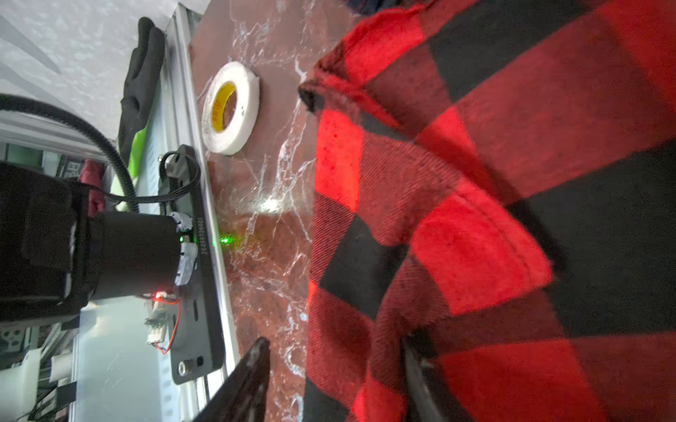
Q1. Range to the spot at pixel (280, 304), in cm? Write numbers in words.
A1. Fifteen centimetres

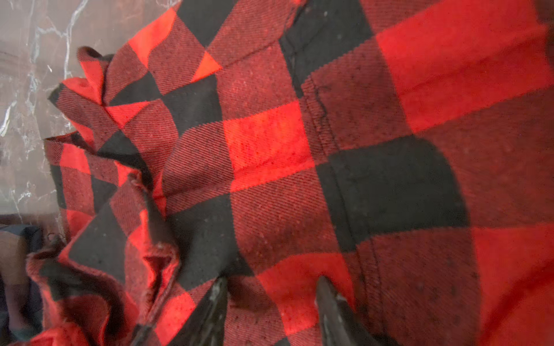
Q2. Range to the spot at pixel (278, 41), in cm? Write numbers in words.
A2. Nine centimetres

